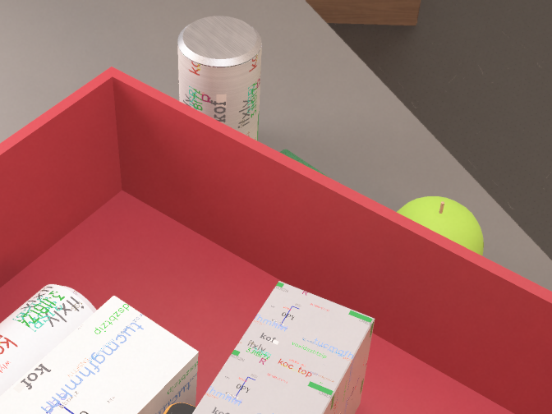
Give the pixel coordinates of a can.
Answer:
(222, 71)

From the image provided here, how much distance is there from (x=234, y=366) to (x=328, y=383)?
0.185ft

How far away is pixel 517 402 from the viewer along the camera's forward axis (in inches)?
27.60

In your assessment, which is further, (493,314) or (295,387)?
(493,314)

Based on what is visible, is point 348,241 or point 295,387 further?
point 348,241

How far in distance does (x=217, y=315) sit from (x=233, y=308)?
0.014 meters

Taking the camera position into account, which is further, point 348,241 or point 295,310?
point 348,241

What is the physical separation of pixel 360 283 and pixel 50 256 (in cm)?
24.3

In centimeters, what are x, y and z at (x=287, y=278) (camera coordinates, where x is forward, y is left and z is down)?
(78.1, -0.8, 5.4)

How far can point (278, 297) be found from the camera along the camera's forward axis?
0.653 metres

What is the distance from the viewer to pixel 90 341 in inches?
25.50

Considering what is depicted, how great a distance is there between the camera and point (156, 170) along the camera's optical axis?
804 mm

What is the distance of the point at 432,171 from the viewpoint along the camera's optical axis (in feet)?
2.915

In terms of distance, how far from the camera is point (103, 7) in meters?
1.042

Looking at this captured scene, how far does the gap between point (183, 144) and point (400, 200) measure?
0.202m

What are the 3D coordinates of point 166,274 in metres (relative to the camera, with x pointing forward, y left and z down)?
(0.787, 0.084, 0.052)

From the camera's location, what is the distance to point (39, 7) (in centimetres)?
103.7

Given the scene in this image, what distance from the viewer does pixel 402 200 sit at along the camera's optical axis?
860 mm
